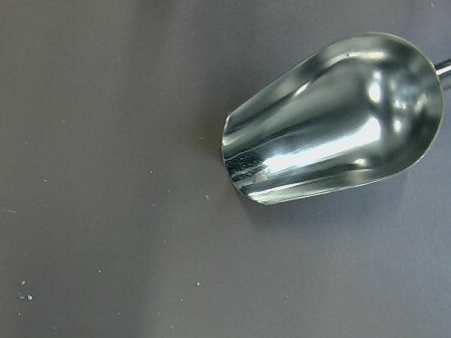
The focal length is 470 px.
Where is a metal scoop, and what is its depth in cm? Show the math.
Location: (347, 119)
Opposite edges: (365, 34), (409, 165)
Size in the image = √((409 - 365)² + (165 - 34)²) = 138 px
Actual size ≈ 9.1 cm
Depth = focal length · actual size / size in the image = 470 · 9.1 / 138 = 31.0 cm
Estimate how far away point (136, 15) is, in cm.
33.8
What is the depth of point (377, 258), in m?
0.339
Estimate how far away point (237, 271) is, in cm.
33.3
